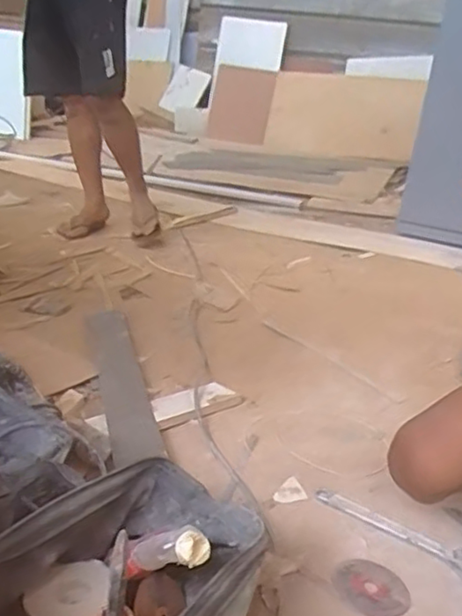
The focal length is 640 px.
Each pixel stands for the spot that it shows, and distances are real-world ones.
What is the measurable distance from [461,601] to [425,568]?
0.202ft

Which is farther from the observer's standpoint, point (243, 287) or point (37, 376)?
point (243, 287)

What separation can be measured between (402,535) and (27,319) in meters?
1.055

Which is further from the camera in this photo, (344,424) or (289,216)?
(289,216)

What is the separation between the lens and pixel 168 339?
1.554 m

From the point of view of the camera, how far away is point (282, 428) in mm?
1159

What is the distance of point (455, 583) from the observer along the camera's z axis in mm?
841

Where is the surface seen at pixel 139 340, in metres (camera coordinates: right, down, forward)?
(-0.218, 0.078, 1.503)

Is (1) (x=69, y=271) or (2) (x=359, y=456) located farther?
(1) (x=69, y=271)

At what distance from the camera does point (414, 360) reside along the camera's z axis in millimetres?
1486

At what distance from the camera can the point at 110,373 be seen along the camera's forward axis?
4.336 ft

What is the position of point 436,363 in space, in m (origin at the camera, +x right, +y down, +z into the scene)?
(0.474, 0.129, 1.488)

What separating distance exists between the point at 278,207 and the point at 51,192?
3.303ft

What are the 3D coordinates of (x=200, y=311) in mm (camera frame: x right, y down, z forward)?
(-85, 13, 1736)

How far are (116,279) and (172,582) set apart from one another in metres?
1.267

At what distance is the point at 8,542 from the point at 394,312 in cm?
134.2

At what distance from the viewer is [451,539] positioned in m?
0.906

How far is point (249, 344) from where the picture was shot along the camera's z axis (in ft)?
4.988

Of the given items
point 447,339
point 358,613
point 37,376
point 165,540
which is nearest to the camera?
point 165,540

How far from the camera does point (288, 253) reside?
2.286m

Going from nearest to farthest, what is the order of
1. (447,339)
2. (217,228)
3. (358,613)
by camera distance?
1. (358,613)
2. (447,339)
3. (217,228)

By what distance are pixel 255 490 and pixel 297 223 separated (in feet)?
6.154

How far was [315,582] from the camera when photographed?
804 mm
